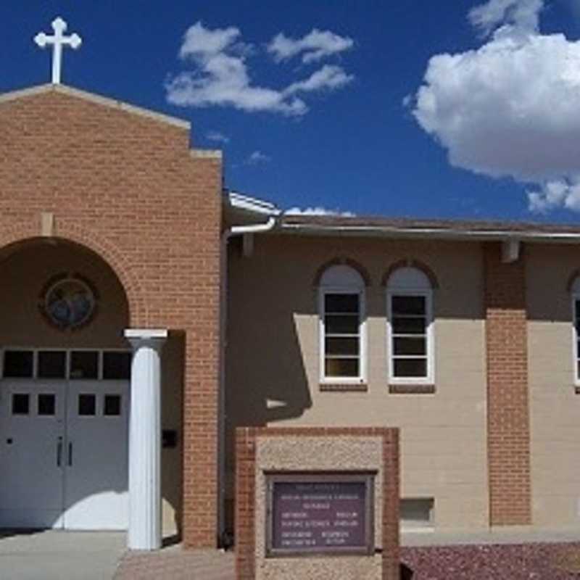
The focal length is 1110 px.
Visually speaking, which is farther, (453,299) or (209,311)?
(453,299)

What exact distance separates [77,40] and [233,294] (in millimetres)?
4410

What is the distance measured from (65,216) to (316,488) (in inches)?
221

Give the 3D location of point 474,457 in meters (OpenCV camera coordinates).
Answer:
(2.89, 2.62, 17.31)

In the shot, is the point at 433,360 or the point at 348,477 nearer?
the point at 348,477

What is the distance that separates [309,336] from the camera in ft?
56.0

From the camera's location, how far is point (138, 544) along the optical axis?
46.3 ft

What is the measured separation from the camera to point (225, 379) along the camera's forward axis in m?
16.7

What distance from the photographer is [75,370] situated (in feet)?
54.1

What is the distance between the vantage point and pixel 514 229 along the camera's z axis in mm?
17250

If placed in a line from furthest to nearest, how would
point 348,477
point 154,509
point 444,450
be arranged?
point 444,450
point 154,509
point 348,477

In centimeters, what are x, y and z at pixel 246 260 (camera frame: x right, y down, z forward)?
(-67, -45, 1708)

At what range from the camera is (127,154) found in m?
14.7

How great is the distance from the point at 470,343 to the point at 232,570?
6.50m

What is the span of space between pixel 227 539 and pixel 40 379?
3689 millimetres

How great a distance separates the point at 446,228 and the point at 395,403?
9.24 ft

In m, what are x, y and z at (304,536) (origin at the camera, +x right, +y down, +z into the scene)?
(0.14, 2.42, 10.88)

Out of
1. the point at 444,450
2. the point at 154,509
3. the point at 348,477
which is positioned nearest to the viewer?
the point at 348,477

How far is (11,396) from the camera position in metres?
16.4

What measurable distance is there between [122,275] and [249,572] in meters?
5.02

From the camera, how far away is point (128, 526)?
1463 centimetres

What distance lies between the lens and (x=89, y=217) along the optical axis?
572 inches
